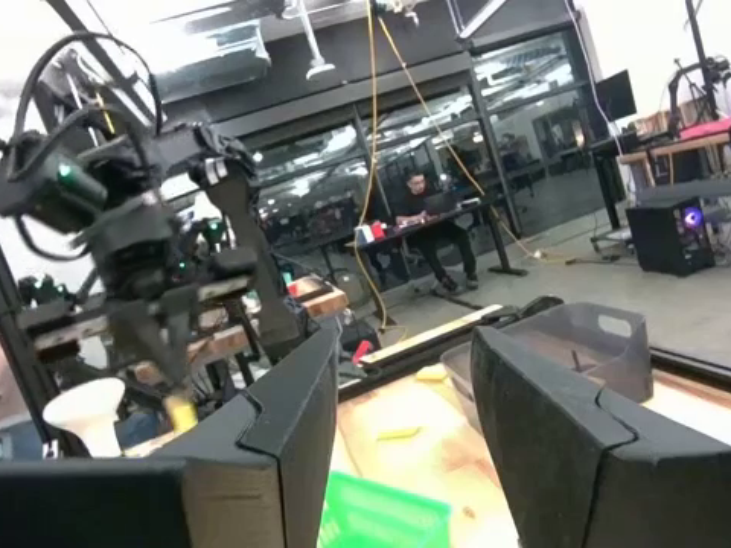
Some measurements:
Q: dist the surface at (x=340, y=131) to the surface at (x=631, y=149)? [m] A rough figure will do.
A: 2.4 m
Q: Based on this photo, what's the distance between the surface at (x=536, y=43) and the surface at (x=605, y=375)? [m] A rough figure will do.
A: I get 5.1 m.
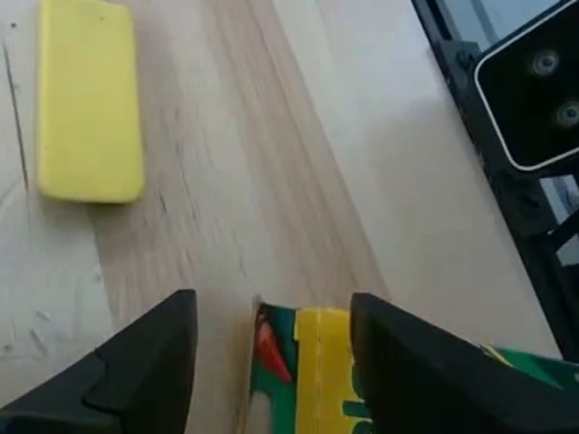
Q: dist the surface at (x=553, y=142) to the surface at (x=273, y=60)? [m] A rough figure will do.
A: 0.1 m
